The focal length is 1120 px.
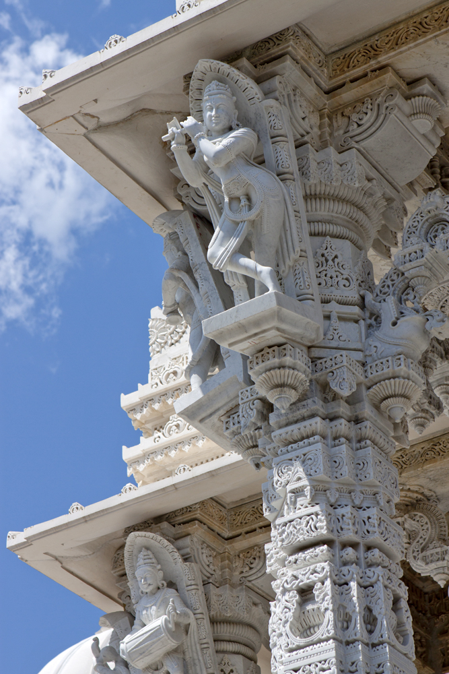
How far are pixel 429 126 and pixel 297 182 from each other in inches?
42.5

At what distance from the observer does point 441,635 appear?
988 cm

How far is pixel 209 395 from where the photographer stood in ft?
20.1

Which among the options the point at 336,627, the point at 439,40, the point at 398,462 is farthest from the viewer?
the point at 398,462

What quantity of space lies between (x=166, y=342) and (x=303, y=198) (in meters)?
3.83

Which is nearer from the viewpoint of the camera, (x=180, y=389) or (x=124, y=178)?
(x=124, y=178)

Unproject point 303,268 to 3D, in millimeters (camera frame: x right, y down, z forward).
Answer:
(409, -355, 5832)

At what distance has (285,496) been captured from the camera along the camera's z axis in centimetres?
545

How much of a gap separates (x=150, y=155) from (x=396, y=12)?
5.83 ft

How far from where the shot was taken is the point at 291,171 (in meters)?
6.03

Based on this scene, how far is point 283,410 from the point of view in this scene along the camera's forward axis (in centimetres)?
561

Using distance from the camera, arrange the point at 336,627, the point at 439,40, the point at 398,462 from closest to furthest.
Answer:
the point at 336,627 < the point at 439,40 < the point at 398,462

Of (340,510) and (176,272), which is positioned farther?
(176,272)

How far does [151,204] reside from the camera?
7.55m

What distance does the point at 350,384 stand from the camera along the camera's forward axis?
557 centimetres

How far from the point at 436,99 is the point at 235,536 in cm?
371

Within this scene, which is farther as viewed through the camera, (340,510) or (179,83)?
(179,83)

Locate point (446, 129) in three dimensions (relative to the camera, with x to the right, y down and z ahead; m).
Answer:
(1.44, -1.35, 7.28)

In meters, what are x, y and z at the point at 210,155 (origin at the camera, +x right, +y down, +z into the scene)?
(-0.07, -0.94, 5.84)

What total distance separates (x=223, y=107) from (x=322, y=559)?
8.08ft

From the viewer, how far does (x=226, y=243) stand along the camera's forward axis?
5766 millimetres

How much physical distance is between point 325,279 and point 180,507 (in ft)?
9.89

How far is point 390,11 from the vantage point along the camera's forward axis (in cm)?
634
